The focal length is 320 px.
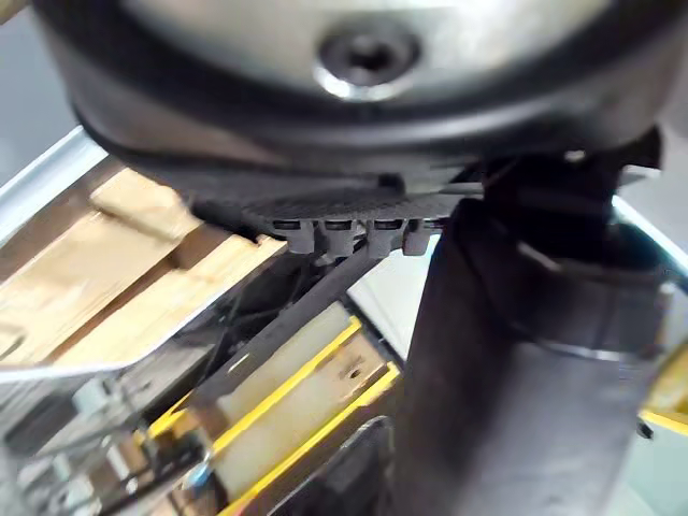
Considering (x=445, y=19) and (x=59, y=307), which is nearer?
(x=445, y=19)

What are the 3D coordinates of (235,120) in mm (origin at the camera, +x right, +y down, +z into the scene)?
(-18, -23, 48)

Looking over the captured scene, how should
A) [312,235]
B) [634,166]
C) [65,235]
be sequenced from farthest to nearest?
[65,235] > [312,235] > [634,166]

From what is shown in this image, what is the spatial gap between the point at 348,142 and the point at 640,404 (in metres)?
0.058

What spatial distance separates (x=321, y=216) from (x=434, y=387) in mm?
51

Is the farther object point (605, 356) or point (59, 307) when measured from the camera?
point (59, 307)

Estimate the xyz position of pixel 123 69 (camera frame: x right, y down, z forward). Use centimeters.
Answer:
(-3.2, -2.8, 4.4)

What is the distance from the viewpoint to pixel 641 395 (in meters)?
0.046

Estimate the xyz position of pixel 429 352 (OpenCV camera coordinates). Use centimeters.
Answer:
(1.5, 1.6, 6.7)

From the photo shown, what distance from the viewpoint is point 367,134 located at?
0.048 meters

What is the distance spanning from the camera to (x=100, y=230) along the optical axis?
35.9 cm

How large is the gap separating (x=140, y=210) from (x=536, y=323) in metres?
0.432

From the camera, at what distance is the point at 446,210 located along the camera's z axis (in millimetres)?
84

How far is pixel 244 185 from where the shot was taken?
0.061 meters

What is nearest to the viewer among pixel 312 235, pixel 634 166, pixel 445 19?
pixel 445 19

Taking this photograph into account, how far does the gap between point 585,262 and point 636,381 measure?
0.018m

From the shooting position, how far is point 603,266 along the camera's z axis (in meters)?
0.044

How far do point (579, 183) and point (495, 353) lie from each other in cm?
3.0

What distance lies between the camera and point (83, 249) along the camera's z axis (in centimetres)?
36.6

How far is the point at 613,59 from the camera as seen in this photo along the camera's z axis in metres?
0.041

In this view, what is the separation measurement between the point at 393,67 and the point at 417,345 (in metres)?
0.054

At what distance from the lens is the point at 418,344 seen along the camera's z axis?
0.073 metres
